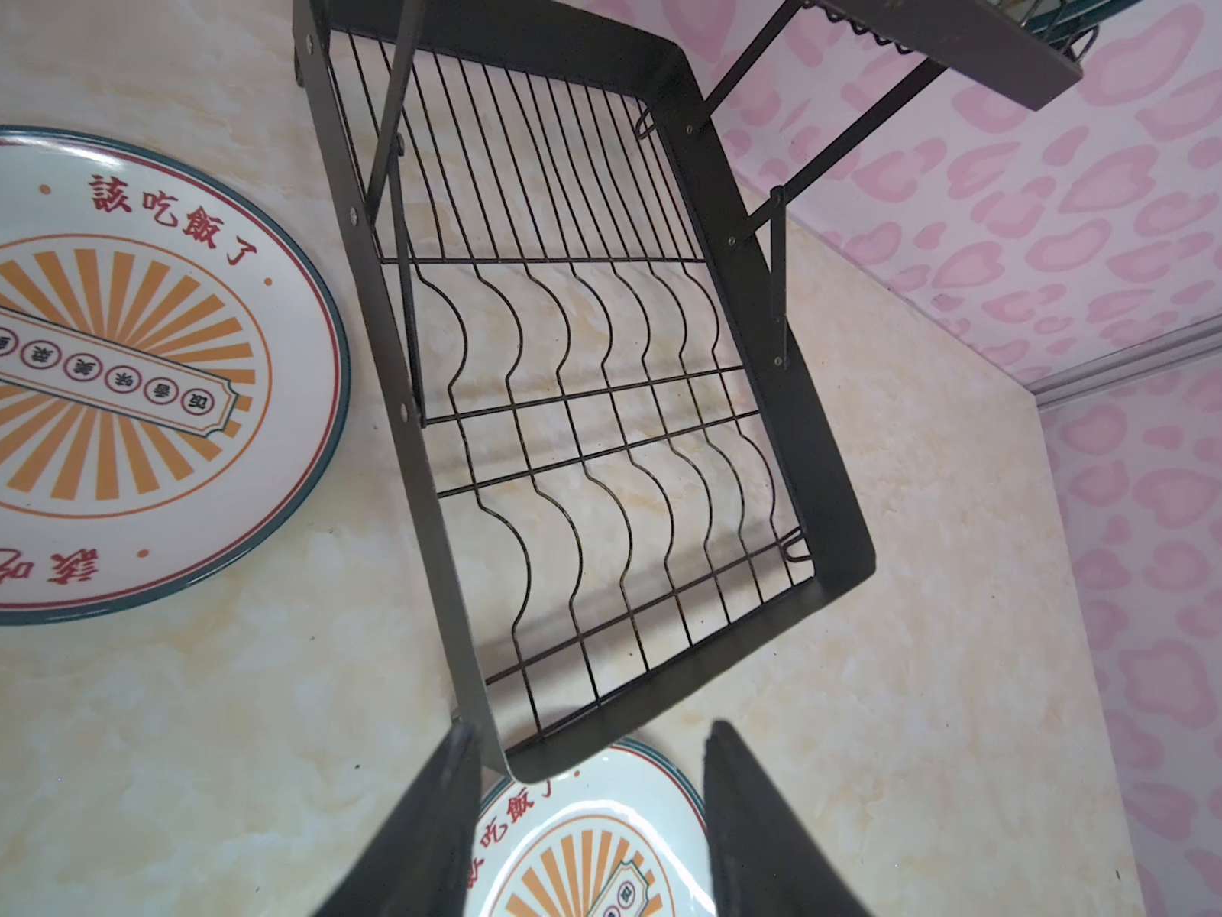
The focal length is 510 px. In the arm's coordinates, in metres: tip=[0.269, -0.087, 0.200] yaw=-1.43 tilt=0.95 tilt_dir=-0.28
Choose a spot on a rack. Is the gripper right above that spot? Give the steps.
Rack: pixel (635, 510)
Spot straight below the gripper: (395, 699)
Gap right in the picture ≈ 0.137 m
Gap up in the picture ≈ 0.104 m
Picture right, in the arm's axes = (cos(yaw), sin(yaw)) = (cos(-1.43), sin(-1.43)) = (0.140, -0.990)
Picture up, in the arm's axes = (-sin(yaw), cos(yaw)) = (0.990, 0.140)
Move = gap right * picture right + gap up * picture up = 0.137 * (0.140, -0.990) + 0.104 * (0.990, 0.140) = (0.122, -0.121) m
New position = tip + move = (0.269, -0.087) + (0.122, -0.121) = (0.391, -0.208) m
Distance to move = sqrt(0.122^2 + (-0.121)^2) = 0.172 m
Lined up (within 0.02 m)? 0.172 >= 0.02, so no
